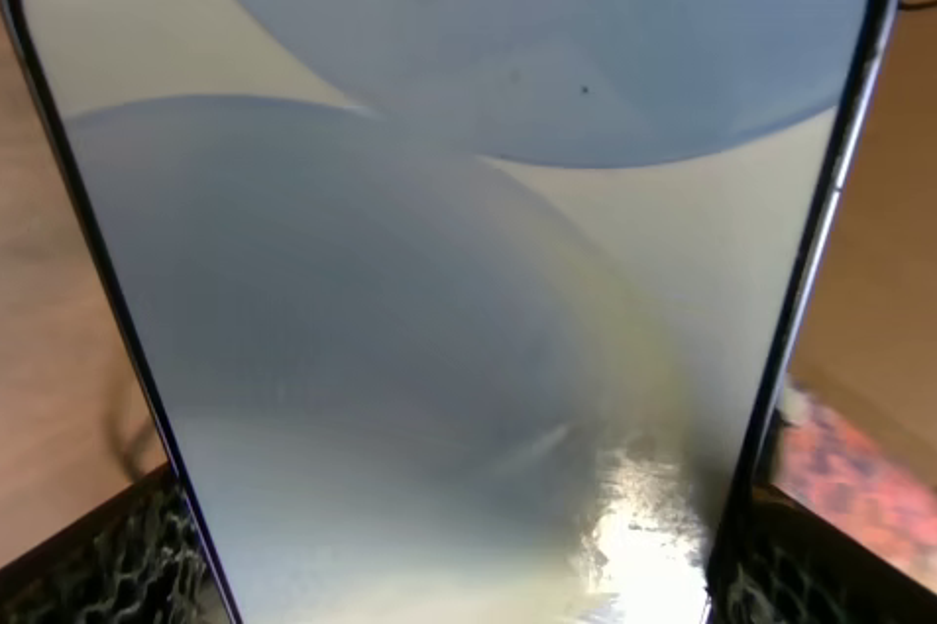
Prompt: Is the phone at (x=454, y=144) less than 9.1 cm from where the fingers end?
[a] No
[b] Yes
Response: b

